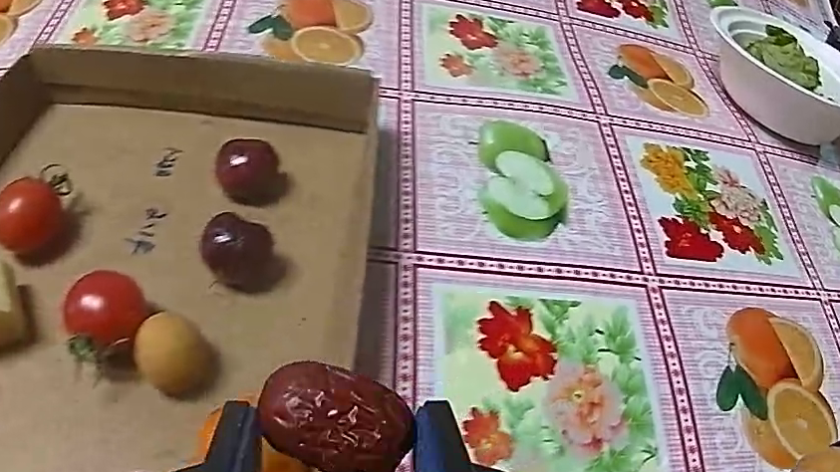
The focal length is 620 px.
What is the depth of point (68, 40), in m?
0.369
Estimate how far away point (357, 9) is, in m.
0.401
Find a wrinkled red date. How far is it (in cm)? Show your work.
Pixel: (334, 423)
Endpoints: (315, 470), (355, 373)
Span in the image = √((355 − 315)² + (470 − 373)²) = 105 px
Real span ≈ 2.1 cm
Depth = focal length × real span / span in the image = 620 × 2.1 / 105 = 12.4 cm
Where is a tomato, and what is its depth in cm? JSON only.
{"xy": [28, 217], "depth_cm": 24.2}
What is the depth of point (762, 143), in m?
0.344
